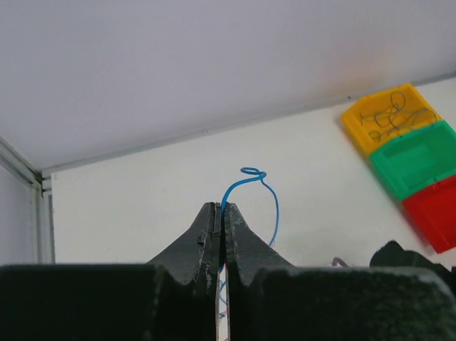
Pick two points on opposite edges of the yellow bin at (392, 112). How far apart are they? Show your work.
Actual size ≈ 19.5 cm
Edges: (349, 134), (422, 98)
Apparent size = √((422 − 349)² + (134 − 98)²) = 81 px
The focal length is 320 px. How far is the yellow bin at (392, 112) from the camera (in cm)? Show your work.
Distance from the camera = focal length × actual size ÷ apparent size = 320 × 19.5 ÷ 81 = 77.0 cm
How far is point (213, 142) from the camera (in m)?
0.739
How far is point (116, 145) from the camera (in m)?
0.733
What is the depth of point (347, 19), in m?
0.621
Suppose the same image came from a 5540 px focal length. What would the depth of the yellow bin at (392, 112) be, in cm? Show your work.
Distance from the camera = focal length × actual size ÷ apparent size = 5540 × 19.5 ÷ 81 = 1333.7 cm
